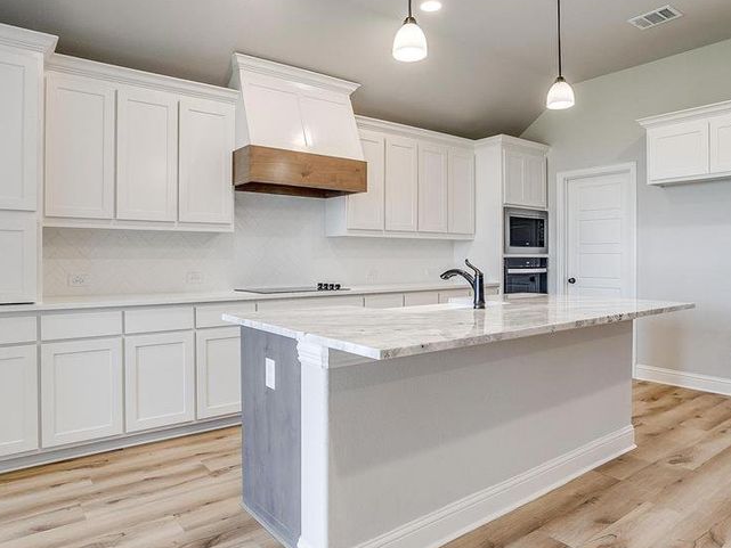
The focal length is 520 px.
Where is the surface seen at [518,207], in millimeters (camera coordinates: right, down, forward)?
(1613, -705, 5557)

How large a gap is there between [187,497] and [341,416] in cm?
123

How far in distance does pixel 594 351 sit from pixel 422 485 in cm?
142

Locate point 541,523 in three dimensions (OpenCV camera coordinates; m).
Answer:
(0.78, 1.11, 2.37)

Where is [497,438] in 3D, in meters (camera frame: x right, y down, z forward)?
(0.61, 0.76, 2.46)

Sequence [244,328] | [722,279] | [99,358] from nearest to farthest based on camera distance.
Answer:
[244,328]
[99,358]
[722,279]

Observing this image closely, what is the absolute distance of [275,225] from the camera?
4.51 meters

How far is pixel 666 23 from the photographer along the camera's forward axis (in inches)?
165

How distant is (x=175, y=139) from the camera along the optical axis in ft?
11.9

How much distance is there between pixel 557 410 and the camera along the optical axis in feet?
9.10

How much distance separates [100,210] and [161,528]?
204cm

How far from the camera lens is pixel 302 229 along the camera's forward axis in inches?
185

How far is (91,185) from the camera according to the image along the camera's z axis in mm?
3315

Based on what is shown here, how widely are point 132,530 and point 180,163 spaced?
7.83ft

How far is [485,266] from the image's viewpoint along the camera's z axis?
218 inches

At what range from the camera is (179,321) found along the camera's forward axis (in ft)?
11.2

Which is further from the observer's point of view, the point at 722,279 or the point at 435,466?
the point at 722,279

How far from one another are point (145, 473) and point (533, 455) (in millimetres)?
2085

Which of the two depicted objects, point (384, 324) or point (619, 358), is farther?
point (619, 358)

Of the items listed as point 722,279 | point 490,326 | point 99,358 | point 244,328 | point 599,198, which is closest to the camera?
point 490,326

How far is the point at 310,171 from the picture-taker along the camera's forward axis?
3.97 m

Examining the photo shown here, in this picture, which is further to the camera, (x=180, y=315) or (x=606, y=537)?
(x=180, y=315)

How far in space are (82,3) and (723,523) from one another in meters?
4.42
